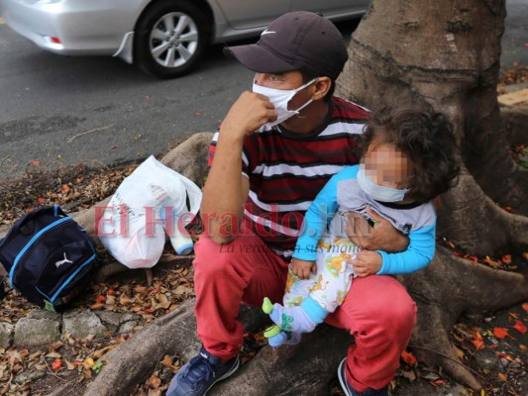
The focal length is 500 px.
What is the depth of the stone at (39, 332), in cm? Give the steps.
Opposite edges: (13, 332), (60, 333)
Physical size ≈ 25.9 cm
Size in pixels = √((60 - 13)² + (333 - 332)²) = 47 px
Depth = focal length × physical size / size in pixels = 500 × 25.9 / 47 = 275.5 cm
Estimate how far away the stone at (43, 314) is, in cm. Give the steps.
Opposite edges: (27, 314), (61, 315)
Physical size ≈ 19.3 cm
Size in pixels = √((61 - 27)² + (315 - 314)²) = 34 px
Depth = focal length × physical size / size in pixels = 500 × 19.3 / 34 = 283.8 cm
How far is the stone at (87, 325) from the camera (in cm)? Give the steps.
Opposite edges: (62, 333), (105, 326)
Physical size ≈ 24.7 cm
Size in pixels = √((105 - 62)² + (333 - 326)²) = 44 px
Depth = focal length × physical size / size in pixels = 500 × 24.7 / 44 = 280.7 cm
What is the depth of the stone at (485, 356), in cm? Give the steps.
Opposite edges: (474, 357), (498, 357)
Physical size ≈ 12.7 cm
Size in pixels = 498 - 474 = 24 px
Depth = focal length × physical size / size in pixels = 500 × 12.7 / 24 = 264.6 cm
